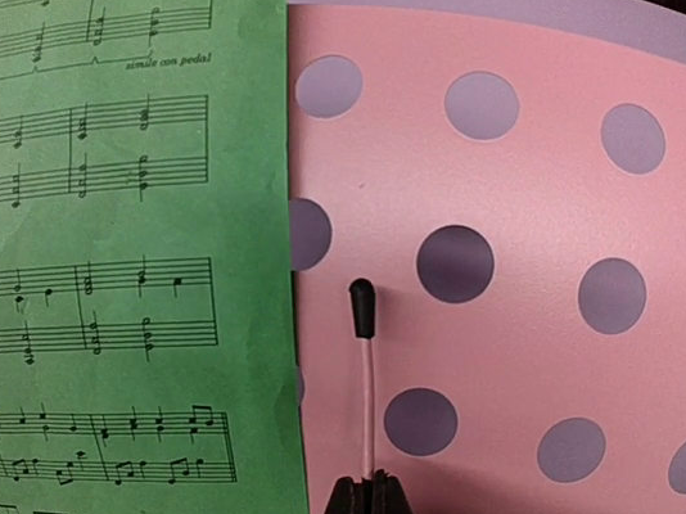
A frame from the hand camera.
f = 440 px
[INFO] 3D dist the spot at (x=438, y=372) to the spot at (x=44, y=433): 0.112 meters
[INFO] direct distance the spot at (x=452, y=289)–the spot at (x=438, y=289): 0.003 meters
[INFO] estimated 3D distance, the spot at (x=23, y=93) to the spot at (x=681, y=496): 0.217 meters
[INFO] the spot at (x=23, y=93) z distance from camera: 0.093 meters
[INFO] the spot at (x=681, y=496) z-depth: 0.086 meters
